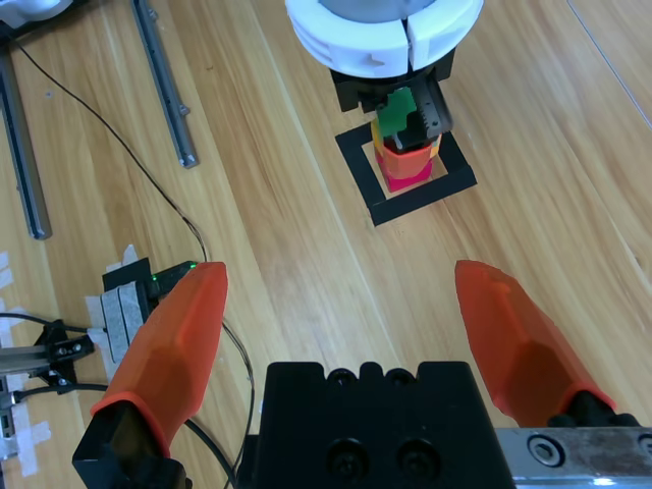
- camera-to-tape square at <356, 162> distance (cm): 39.1
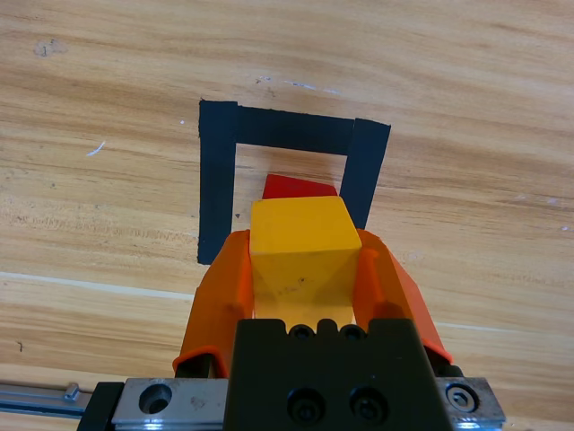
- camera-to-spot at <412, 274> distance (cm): 23.0
